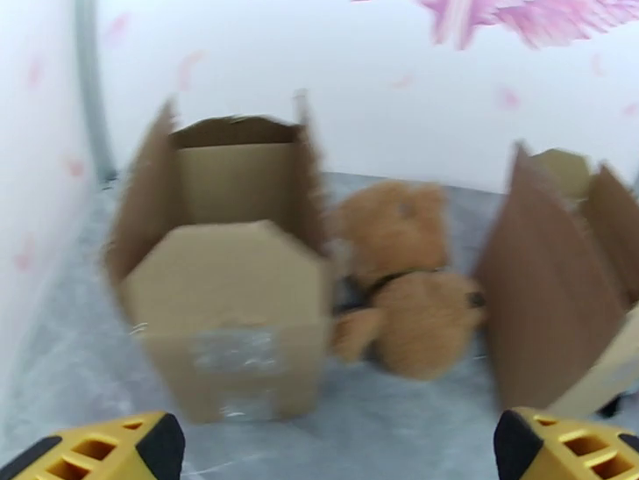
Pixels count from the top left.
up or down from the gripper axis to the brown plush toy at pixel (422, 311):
down
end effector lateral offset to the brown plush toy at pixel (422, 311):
right: 0.071 m
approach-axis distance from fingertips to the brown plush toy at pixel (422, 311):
0.210 m
